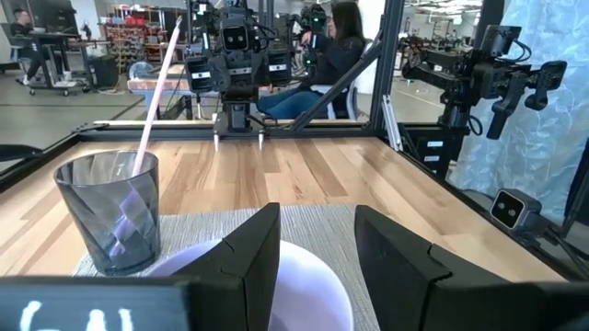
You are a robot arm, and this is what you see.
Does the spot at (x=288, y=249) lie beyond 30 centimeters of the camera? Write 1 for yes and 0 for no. 0
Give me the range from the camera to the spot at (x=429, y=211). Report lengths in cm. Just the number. 42
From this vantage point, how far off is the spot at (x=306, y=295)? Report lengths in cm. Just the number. 22
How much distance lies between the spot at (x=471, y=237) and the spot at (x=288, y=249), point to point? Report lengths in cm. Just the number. 26
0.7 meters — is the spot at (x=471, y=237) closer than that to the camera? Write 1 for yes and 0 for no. 1
